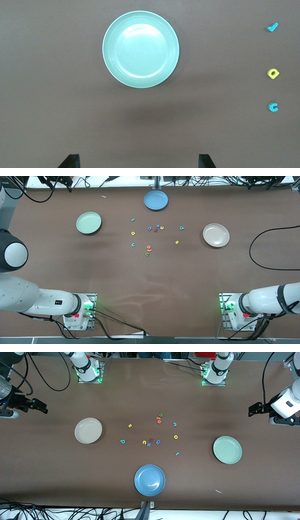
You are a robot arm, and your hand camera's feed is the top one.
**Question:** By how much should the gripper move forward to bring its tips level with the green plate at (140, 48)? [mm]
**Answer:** 383 mm.

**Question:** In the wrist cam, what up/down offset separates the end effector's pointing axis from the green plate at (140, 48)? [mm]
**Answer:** Up: 119 mm.

